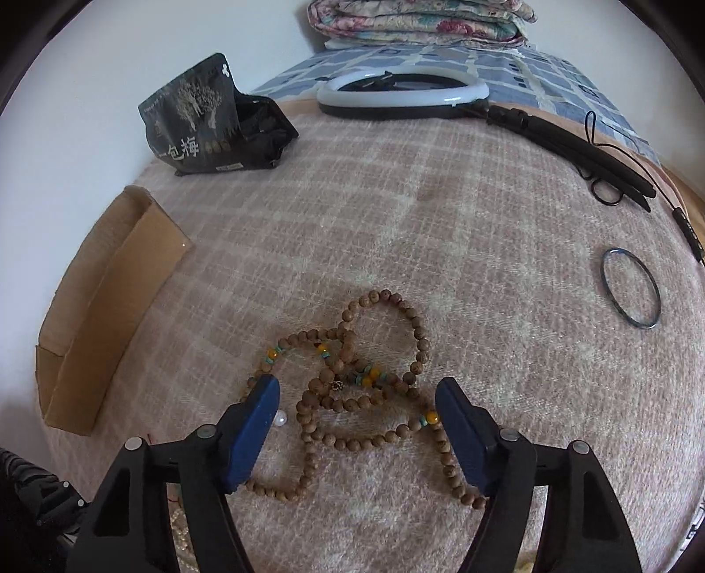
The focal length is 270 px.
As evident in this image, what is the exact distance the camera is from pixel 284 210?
0.215m

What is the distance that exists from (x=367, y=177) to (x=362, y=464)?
21.1 centimetres

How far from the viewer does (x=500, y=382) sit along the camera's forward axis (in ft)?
0.404

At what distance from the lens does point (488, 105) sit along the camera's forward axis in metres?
0.230

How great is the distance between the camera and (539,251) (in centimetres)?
15.1

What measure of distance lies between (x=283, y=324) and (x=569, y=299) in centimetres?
18.4

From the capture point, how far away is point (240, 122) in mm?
202

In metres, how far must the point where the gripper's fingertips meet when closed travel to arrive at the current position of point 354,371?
0.013

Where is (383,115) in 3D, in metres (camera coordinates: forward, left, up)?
(0.256, -0.033, 0.220)

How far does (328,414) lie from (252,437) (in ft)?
0.193

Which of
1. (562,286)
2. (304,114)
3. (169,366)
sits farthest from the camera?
(304,114)

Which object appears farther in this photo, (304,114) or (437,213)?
(304,114)

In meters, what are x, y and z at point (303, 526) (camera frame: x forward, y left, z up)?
(0.109, 0.027, -0.118)

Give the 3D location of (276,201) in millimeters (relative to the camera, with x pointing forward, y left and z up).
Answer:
(224, 70, 94)

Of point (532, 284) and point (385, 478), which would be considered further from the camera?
point (532, 284)

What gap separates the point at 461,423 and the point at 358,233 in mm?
142

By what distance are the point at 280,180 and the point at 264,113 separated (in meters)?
0.083

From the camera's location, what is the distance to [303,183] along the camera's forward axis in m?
0.227

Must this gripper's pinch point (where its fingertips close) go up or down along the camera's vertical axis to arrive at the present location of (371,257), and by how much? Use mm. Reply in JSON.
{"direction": "up", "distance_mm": 68}

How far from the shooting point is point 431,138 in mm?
228

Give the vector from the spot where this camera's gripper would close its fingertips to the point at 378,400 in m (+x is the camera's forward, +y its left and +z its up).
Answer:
(0.004, -0.011, -0.012)

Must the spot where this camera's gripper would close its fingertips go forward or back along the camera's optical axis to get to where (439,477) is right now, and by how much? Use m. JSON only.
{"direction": "back", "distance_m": 0.020}

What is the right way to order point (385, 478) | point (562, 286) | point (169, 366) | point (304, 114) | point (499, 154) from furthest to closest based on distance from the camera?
point (304, 114) → point (499, 154) → point (169, 366) → point (562, 286) → point (385, 478)

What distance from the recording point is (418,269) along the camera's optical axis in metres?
0.163

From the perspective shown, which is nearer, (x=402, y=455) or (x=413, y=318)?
(x=402, y=455)

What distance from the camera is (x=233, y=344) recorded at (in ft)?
0.546

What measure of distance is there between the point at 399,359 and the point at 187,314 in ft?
0.544
